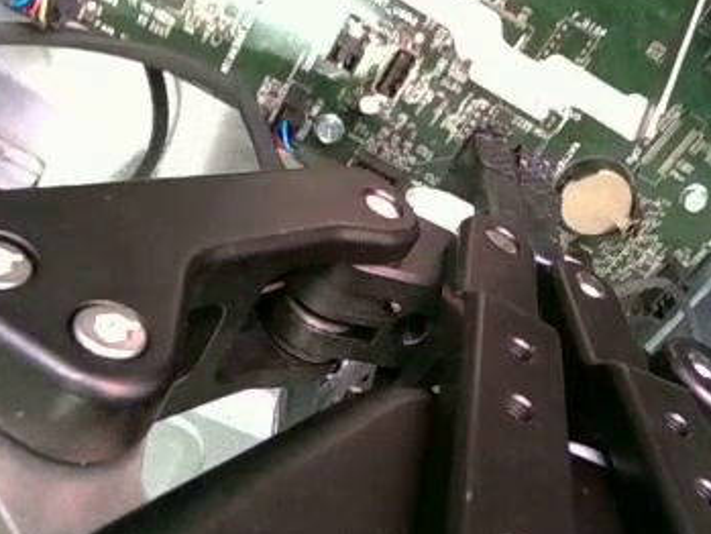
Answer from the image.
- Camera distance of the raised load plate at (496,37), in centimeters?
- 15.0 cm, roughly.
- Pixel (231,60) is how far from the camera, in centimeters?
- Pixel (231,60) sits about 20.9 cm away.
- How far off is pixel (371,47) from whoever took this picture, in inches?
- Maybe 8.0 in.
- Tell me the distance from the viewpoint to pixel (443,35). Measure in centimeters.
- That's 19.9 cm.
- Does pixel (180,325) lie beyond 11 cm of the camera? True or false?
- False
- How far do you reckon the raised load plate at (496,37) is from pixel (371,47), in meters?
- Somewhere around 0.058 m.
